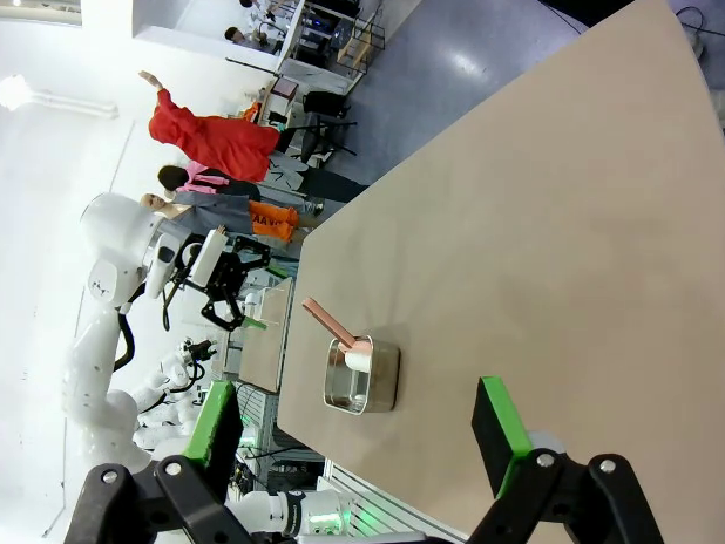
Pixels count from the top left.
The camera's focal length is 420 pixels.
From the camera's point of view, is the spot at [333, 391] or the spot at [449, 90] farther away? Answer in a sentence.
When the spot at [449, 90] and the spot at [333, 391] are compared by camera distance, the farther is the spot at [449, 90].
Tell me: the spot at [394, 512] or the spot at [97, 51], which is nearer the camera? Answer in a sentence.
In the depth comparison of the spot at [394, 512] and the spot at [97, 51], the closer one is the spot at [394, 512].
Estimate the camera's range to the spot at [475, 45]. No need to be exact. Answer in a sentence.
The z-distance from the camera to the spot at [475, 45] is 2.2 m.
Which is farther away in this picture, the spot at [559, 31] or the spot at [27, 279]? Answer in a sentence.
Comparing how far the spot at [559, 31] and the spot at [27, 279] are from the camera, the farther is the spot at [27, 279].
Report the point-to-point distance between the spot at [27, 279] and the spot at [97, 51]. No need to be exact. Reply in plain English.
Straight-line distance, the spot at [27, 279] to the spot at [97, 51]: 2.6 m.
